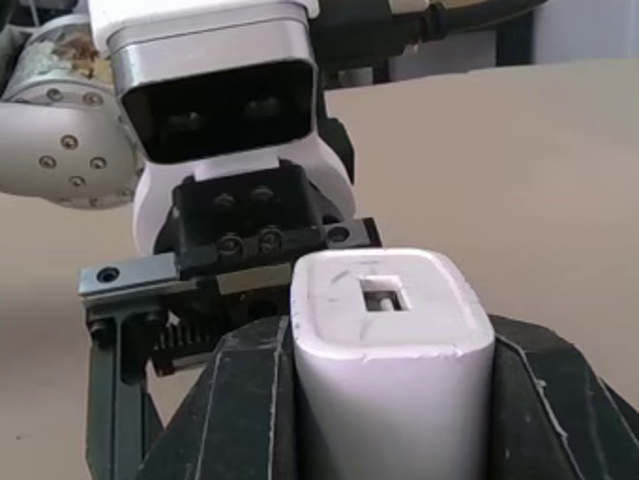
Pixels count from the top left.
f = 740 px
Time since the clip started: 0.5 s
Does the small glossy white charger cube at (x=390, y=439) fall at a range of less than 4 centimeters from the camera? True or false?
False.
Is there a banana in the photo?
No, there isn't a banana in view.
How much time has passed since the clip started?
0.5 seconds have passed since the clip started.
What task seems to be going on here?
A robot gripper seems to be holding a white charger, with another robot arm close by.
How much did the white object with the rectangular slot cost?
The photo doesn't show its price, so I can't tell.
